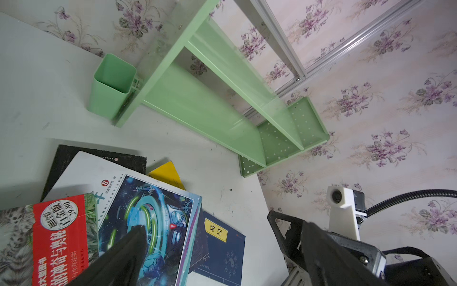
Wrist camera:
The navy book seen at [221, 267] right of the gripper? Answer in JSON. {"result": false}
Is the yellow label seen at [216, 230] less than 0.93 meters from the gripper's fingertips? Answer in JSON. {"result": true}
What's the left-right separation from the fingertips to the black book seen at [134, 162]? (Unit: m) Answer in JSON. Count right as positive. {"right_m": -0.201}
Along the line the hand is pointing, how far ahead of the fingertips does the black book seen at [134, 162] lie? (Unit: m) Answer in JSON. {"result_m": 0.232}
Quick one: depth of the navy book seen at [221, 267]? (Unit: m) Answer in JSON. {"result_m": 0.428}
